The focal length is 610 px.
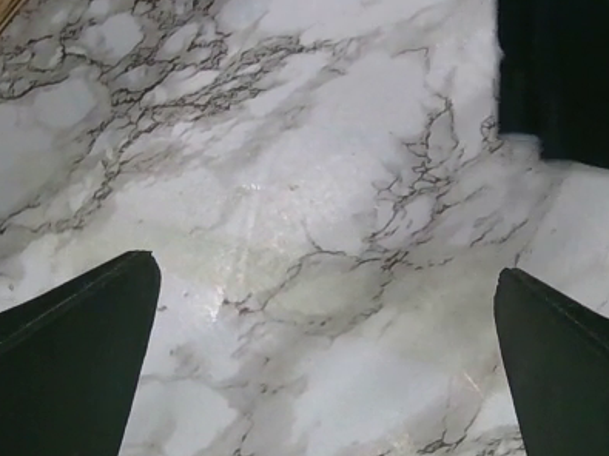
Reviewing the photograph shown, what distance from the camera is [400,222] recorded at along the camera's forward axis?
292mm

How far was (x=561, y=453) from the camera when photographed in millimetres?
100

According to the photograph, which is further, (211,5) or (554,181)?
(211,5)

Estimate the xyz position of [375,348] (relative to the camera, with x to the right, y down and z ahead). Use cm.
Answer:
(3.5, 5.9, 29.5)

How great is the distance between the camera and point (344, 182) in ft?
0.97

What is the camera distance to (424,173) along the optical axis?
0.950 ft

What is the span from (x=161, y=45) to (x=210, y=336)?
14.9 centimetres

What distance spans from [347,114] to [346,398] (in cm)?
13.9

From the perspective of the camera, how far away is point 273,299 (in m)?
0.30

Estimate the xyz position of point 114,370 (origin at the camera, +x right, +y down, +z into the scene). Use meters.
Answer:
(-0.039, 0.030, 0.129)

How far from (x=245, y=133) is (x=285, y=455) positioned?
6.32 inches

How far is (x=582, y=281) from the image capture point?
11.05 inches

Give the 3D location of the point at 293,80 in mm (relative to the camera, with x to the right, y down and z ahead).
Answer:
(-5, -73, 297)

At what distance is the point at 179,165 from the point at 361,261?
10.3cm

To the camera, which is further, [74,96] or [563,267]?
[74,96]

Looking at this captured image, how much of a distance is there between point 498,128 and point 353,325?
11.8 centimetres

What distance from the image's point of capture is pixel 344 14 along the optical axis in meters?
0.29

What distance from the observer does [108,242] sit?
0.31 metres

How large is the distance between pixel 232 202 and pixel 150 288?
155 millimetres

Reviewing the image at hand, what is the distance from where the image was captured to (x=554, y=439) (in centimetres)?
10.4
